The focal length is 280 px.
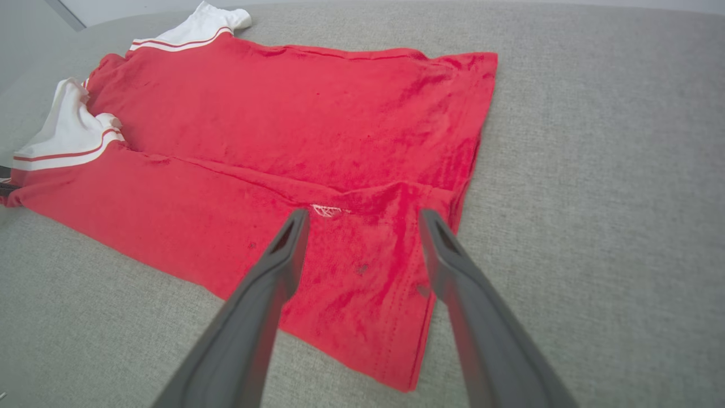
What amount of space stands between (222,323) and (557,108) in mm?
237

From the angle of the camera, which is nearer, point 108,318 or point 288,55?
point 108,318

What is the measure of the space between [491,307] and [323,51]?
0.276m

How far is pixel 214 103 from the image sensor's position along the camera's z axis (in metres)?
0.262

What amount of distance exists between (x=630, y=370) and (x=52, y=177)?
0.465 m

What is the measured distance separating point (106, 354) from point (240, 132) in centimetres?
18.5

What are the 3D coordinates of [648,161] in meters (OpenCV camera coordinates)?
(0.182, -0.024, 0.166)

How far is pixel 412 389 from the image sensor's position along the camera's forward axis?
0.444ft

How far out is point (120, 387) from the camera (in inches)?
6.62

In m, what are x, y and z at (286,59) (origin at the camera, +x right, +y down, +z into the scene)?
(-0.074, -0.142, 0.279)

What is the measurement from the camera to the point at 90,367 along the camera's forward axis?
0.177 m

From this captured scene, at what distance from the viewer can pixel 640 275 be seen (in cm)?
13.9

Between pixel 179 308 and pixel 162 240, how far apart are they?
2.10 inches

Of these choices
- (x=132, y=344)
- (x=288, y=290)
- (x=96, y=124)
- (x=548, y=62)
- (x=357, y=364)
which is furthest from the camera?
(x=96, y=124)

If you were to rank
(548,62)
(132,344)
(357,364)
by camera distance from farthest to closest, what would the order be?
(548,62)
(132,344)
(357,364)

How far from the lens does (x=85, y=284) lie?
0.667ft

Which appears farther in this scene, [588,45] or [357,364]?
[588,45]

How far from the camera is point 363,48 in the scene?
0.267 meters

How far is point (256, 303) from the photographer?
6.8 centimetres

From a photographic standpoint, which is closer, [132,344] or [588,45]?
[132,344]

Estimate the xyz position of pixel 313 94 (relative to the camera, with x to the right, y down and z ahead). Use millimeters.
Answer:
(-41, -91, 241)

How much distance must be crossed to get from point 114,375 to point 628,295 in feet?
1.012

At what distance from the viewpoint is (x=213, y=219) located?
195 mm
